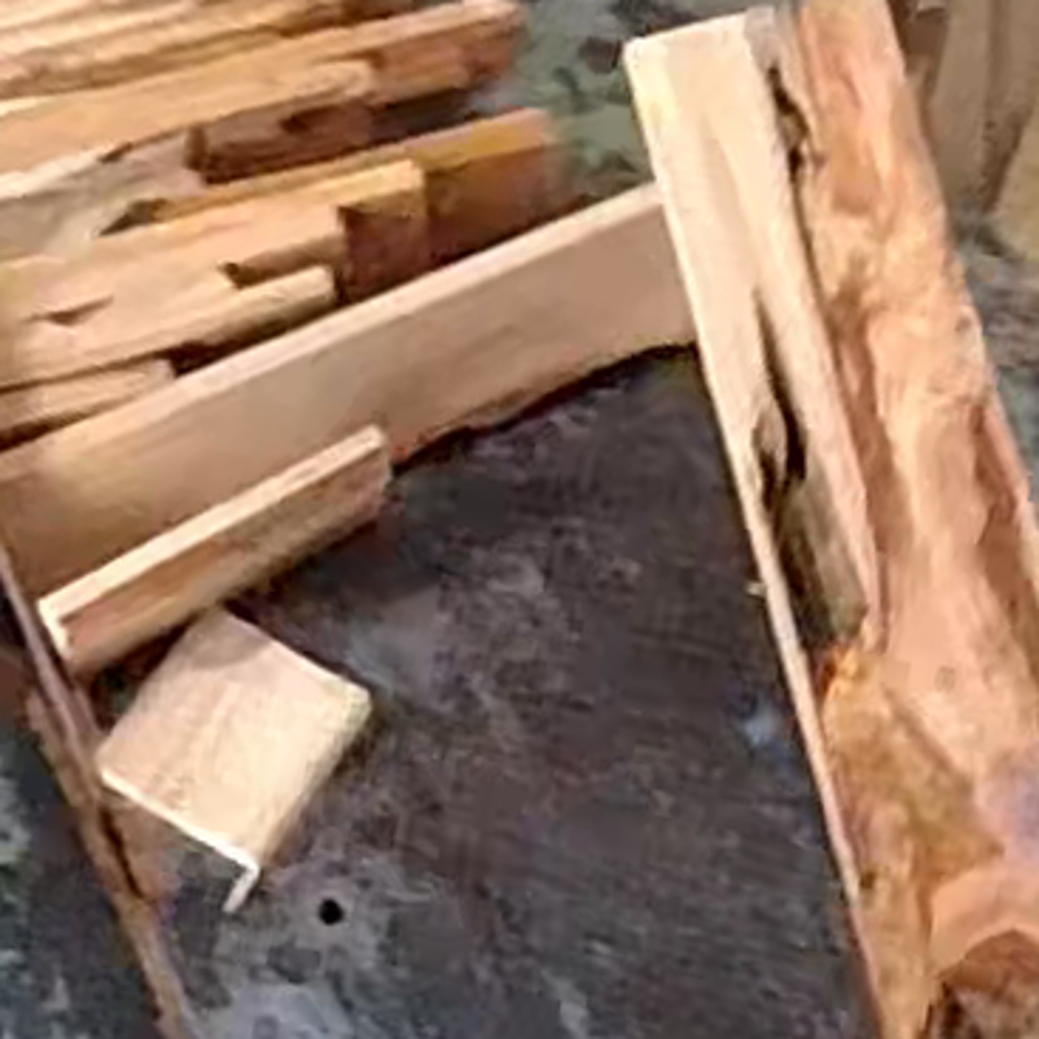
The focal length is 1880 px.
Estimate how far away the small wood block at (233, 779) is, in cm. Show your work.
Opposite edges: (368, 694), (223, 904)
True size ≈ 8.8 cm
Apparent size = sqrt((368 - 223)^2 + (904 - 694)^2) = 255 px
Distance = focal length * true size / apparent size = 1880 * 8.8 / 255 = 64.9 cm
